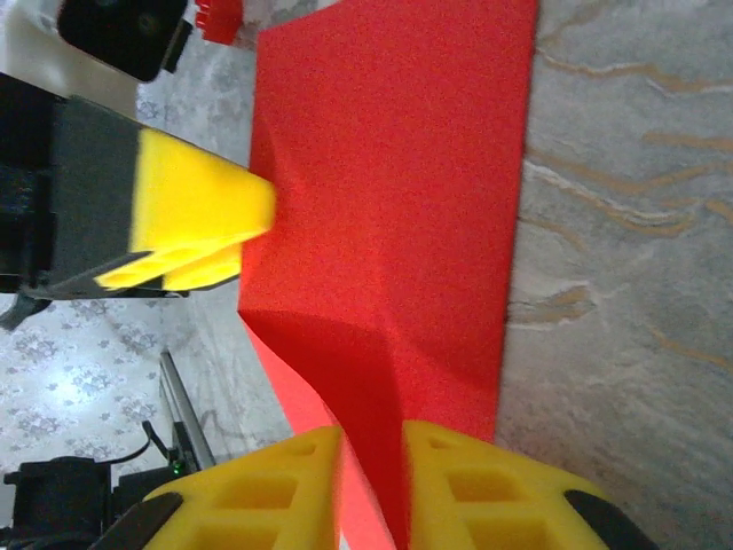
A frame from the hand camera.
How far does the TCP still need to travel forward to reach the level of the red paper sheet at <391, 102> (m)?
roughly 0.060 m
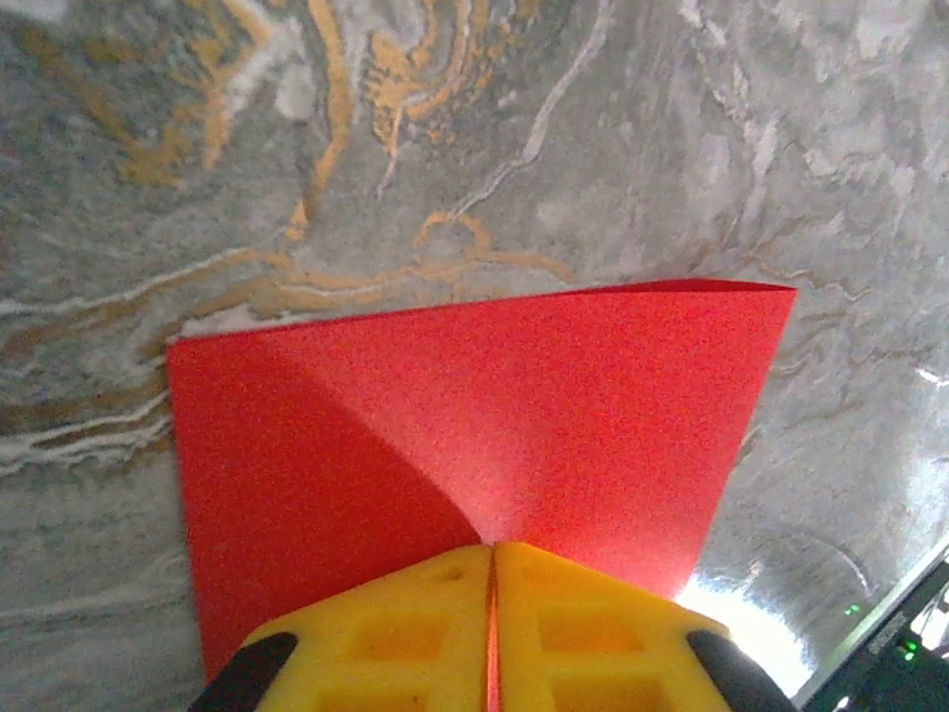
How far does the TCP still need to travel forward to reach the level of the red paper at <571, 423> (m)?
roughly 0.006 m
